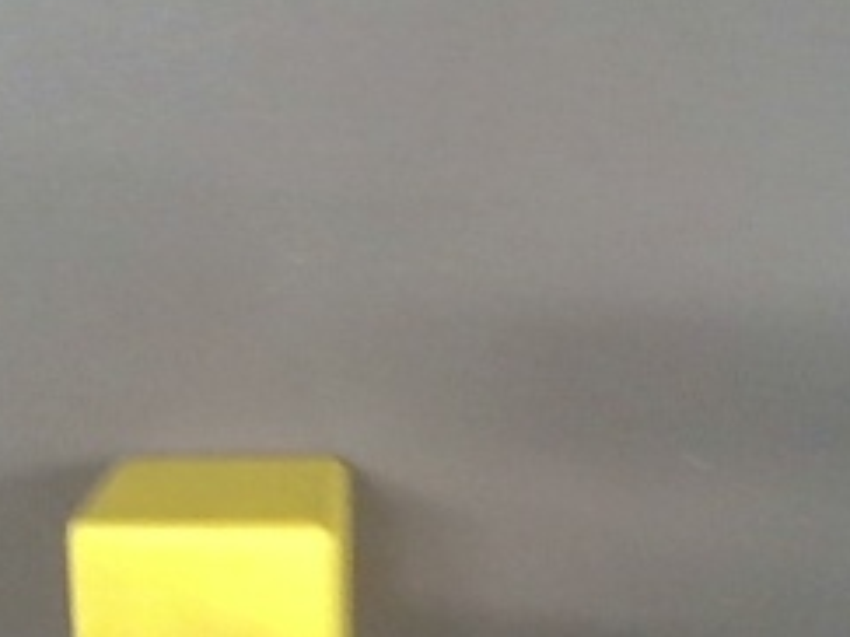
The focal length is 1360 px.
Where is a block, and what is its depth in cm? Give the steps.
Position in the image: (211, 614)
Edge pixels: (71, 617), (351, 617)
Span in the image = 351 - 71 = 280 px
True span: about 5.2 cm
Depth = focal length * true span / span in the image = 1360 * 5.2 / 280 = 25.3 cm
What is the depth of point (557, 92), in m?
0.28
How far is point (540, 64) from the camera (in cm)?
28.0
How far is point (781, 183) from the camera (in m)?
0.28
